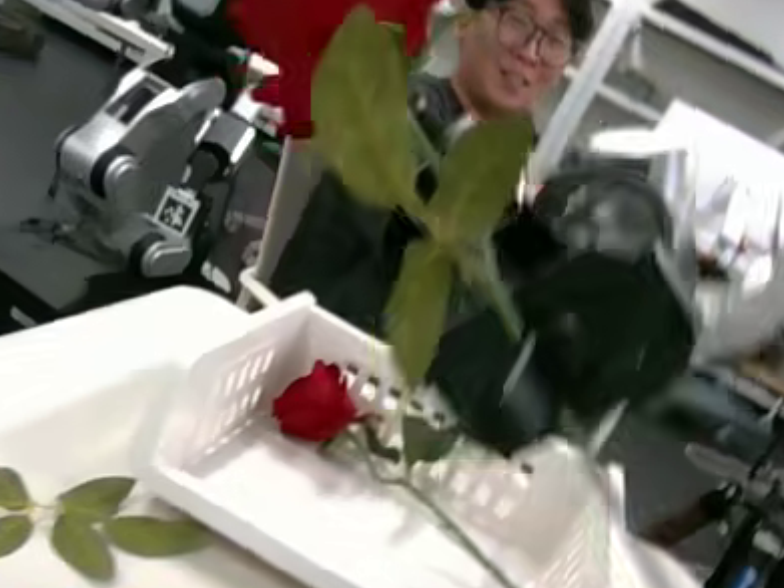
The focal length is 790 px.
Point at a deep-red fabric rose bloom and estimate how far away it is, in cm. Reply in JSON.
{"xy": [317, 406], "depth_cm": 73.3}
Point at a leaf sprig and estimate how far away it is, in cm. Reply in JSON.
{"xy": [87, 526], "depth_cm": 54.0}
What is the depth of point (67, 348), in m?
0.735
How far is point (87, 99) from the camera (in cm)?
466.6
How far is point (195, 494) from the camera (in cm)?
56.6
